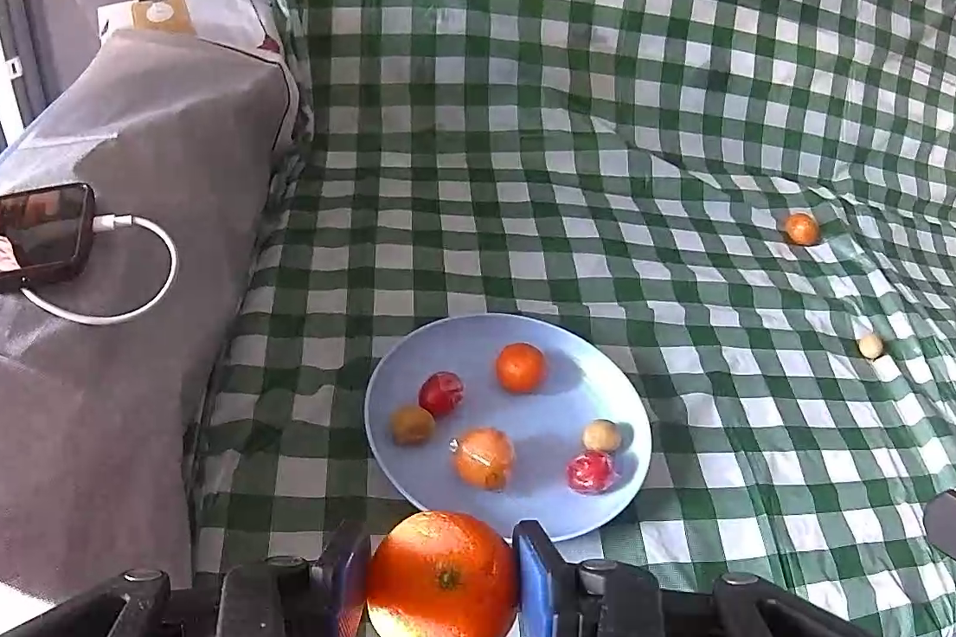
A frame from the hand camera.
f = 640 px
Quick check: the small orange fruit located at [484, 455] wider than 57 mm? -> nope
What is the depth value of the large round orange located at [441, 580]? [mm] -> 128 mm
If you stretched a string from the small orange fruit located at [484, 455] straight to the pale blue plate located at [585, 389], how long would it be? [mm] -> 122 mm
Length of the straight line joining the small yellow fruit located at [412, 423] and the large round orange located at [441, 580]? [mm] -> 296 mm
